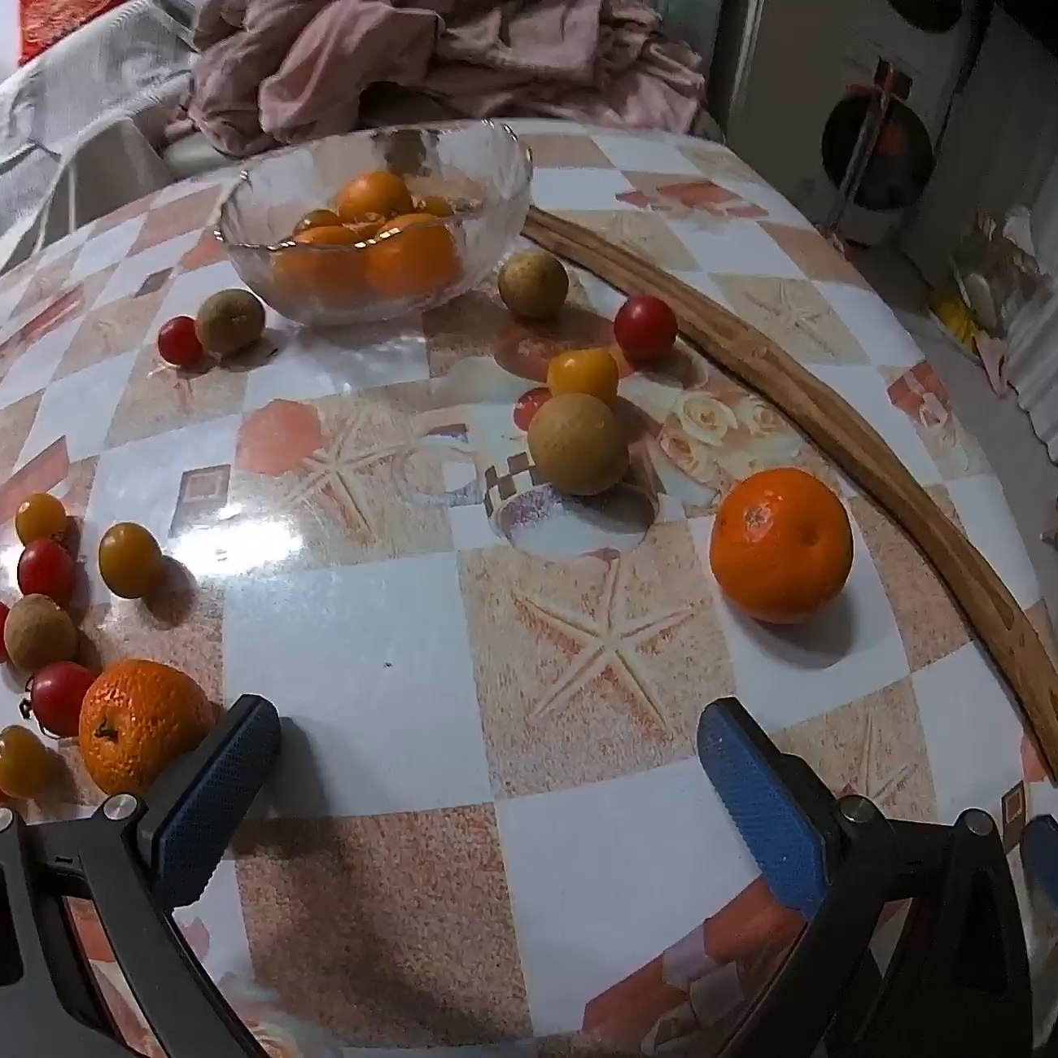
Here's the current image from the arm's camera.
Would the gripper, opening to 10 mm, be too small for the brown fruit seen at (578, 442)? Answer yes or no.
Answer:
yes
The location of the red cherry tomato seen at (645, 328): how do I move the brown fruit seen at (578, 442) there, using the camera's left/right, up/down and forward/back? In mm, please.
Answer:
right: 29 mm, then up: 46 mm, then forward: 25 mm
